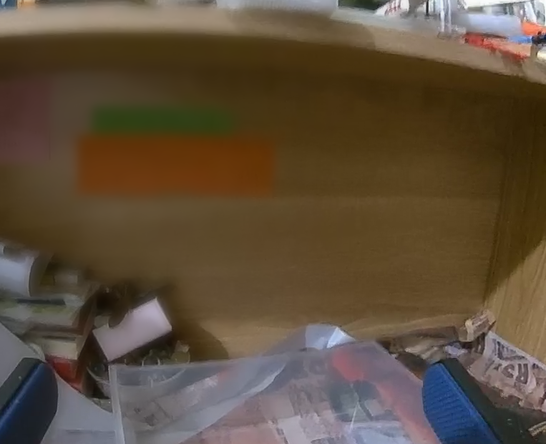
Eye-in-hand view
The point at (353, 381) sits 0.451 m from the camera.
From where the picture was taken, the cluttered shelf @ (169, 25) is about 0.211 m away.
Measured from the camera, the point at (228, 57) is 0.328 m away.
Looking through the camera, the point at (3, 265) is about 0.298 m away.
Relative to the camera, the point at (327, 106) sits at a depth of 0.463 m.
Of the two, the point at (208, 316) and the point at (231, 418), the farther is the point at (208, 316).
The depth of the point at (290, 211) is 0.484 m.
